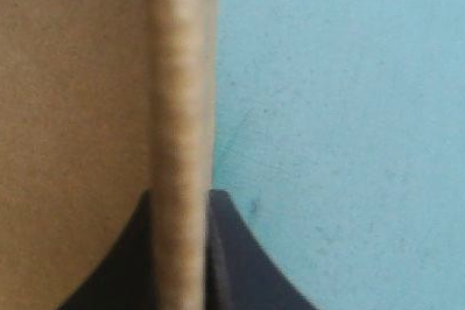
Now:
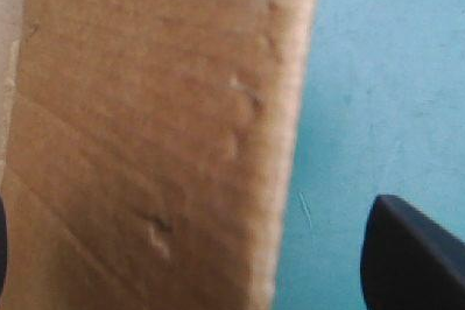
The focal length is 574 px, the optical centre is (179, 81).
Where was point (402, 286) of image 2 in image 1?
on the gripper
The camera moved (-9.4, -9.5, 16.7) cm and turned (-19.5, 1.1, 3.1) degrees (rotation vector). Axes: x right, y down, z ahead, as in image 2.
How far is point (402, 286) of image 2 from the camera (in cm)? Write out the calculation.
In image 1: it moves with the camera, so can't triangulate
Depth by eye ≈ 10.3 cm
